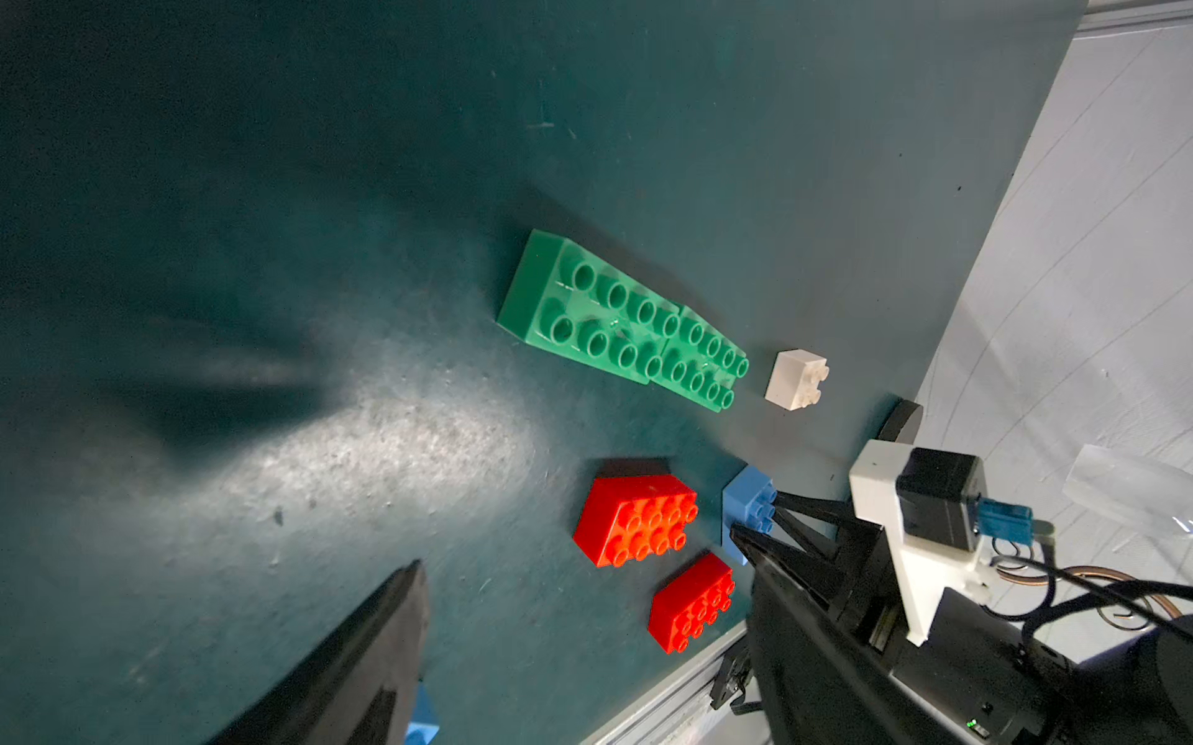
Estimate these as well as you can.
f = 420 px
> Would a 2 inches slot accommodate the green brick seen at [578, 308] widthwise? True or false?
True
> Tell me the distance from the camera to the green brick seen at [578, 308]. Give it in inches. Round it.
5 inches
